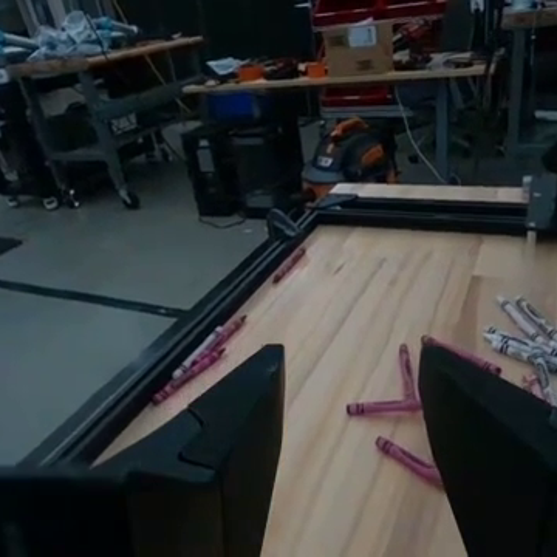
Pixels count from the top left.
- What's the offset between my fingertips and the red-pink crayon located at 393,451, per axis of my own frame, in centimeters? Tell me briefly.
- Estimate: 4.8 cm to the right, 19.4 cm down and 21.7 cm forward.
